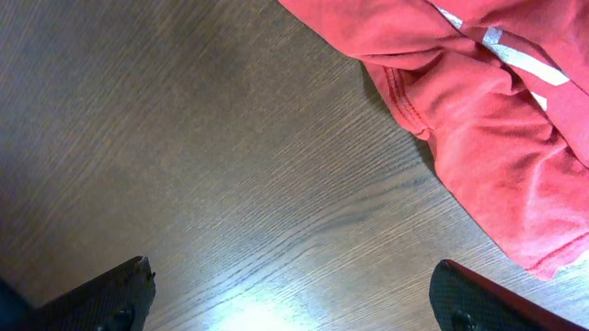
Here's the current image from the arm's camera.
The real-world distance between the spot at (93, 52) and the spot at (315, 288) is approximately 263mm.
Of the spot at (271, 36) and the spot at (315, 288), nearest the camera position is the spot at (271, 36).
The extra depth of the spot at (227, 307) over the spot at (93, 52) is 77mm.
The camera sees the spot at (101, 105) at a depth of 237mm.
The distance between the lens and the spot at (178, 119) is 229mm.
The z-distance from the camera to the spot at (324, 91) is 202mm.
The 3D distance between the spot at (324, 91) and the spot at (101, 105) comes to 178mm.
